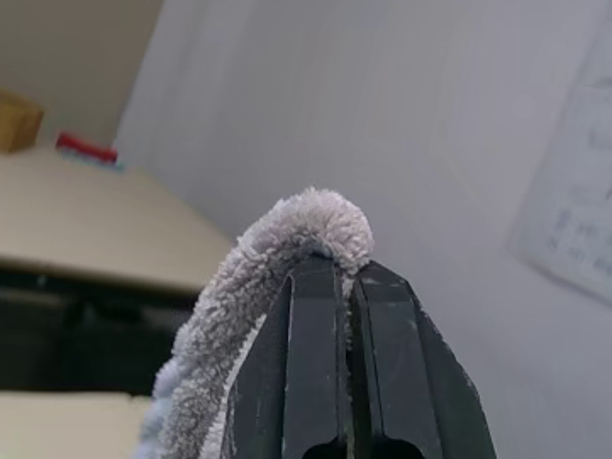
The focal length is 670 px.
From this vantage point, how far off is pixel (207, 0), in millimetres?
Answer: Around 2570 millimetres
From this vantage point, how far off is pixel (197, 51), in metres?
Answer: Around 2.638 metres
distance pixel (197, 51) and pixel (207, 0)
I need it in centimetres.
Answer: Around 19.9 centimetres
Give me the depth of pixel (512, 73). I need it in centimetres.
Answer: Around 163.3 centimetres
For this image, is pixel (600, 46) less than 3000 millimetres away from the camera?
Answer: Yes
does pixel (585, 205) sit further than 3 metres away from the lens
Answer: No
